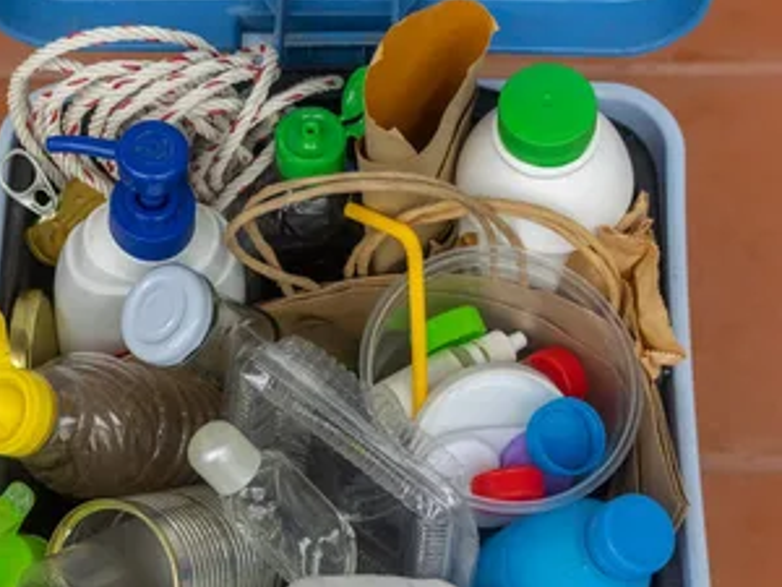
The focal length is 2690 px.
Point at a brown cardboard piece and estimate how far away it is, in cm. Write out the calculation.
Location: (423, 103)
Endpoints: (376, 267), (452, 1)
Apparent size = √((452 - 376)² + (267 - 1)²) = 277 px
Physical size ≈ 12.6 cm
Depth = focal length × physical size / apparent size = 2690 × 12.6 / 277 = 122.4 cm
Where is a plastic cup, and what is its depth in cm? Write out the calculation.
Location: (543, 327)
Endpoints: (402, 280), (637, 418)
Apparent size = √((637 - 402)² + (418 - 280)²) = 273 px
Physical size ≈ 12.4 cm
Depth = focal length × physical size / apparent size = 2690 × 12.4 / 273 = 122.2 cm
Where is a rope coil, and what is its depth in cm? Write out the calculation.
Location: (157, 92)
Endpoints: (9, 95), (337, 90)
Apparent size = √((337 - 9)² + (95 - 90)²) = 328 px
Physical size ≈ 15.5 cm
Depth = focal length × physical size / apparent size = 2690 × 15.5 / 328 = 127.1 cm
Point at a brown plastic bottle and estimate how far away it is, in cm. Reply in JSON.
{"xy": [95, 423], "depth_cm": 119.4}
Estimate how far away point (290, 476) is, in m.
1.168
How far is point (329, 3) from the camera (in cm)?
133.3
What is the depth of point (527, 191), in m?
1.216
